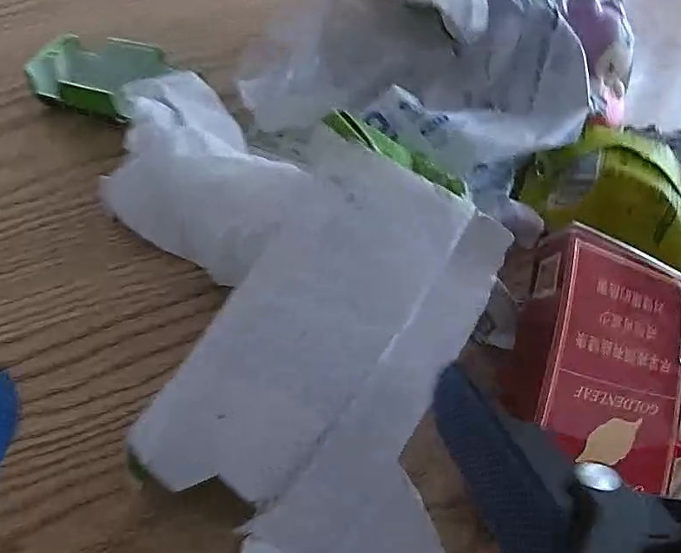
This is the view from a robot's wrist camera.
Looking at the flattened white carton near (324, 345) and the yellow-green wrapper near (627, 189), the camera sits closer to the flattened white carton.
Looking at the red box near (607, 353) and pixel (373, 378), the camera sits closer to pixel (373, 378).
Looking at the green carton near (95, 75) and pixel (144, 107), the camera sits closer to pixel (144, 107).
